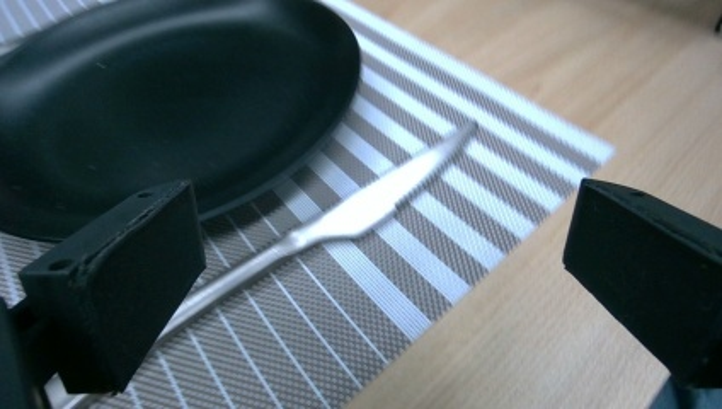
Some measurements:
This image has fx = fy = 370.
Q: In the actual world, the spot at pixel <704, 312> is how far from the knife near <356, 212>? Answer in a sentence.
A: As the crow flies, the spot at pixel <704, 312> to the knife near <356, 212> is 12.6 centimetres.
Q: Does the knife near <356, 212> lie beyond 9 centimetres of the camera? (yes/no)
A: Yes.
Q: Compute the depth difference, the spot at pixel <477, 157> minus the spot at pixel <142, 210>. Answer in a sentence.
A: Depth-wise, the spot at pixel <477, 157> exceeds the spot at pixel <142, 210> by 12.2 centimetres.
Q: Is the spot at pixel <315, 212> farther from the camera than the spot at pixel <663, 273>? (yes/no)
A: Yes.
Q: Which is farther out, the spot at pixel <704, 312> or the spot at pixel <608, 116>? Answer in a sentence.
A: Of the spot at pixel <704, 312> and the spot at pixel <608, 116>, the more distant from the viewpoint is the spot at pixel <608, 116>.
Q: i need the depth for the spot at pixel <549, 237>
Answer in a sentence.
A: The camera is separated from the spot at pixel <549, 237> by 16.4 centimetres.
Q: The spot at pixel <549, 237> is how far from the spot at pixel <663, 273>? Answer in a sentence.
A: A string stretched from the spot at pixel <663, 273> to the spot at pixel <549, 237> would measure 10.1 centimetres.
